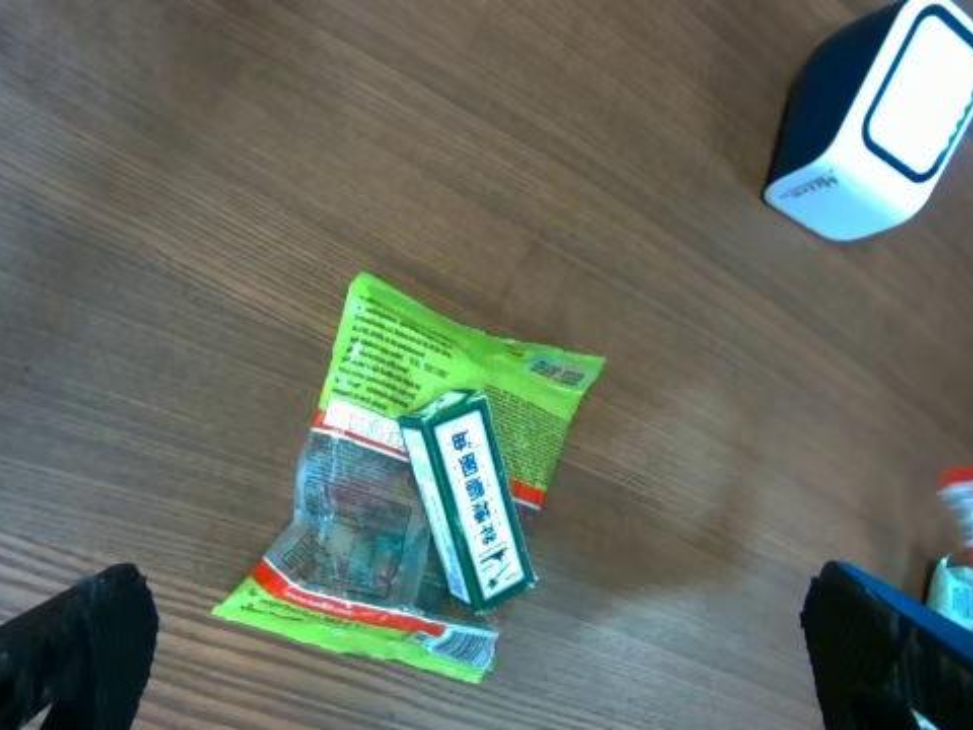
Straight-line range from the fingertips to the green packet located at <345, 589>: two hundred four millimetres.
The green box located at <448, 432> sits one hundred eighty-nine millimetres from the gripper's fingertips.
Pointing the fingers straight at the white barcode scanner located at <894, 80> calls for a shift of two hundred thirty-four millimetres right and fifty-six millimetres up.
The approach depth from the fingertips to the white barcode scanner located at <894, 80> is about three hundred thirty-five millimetres.
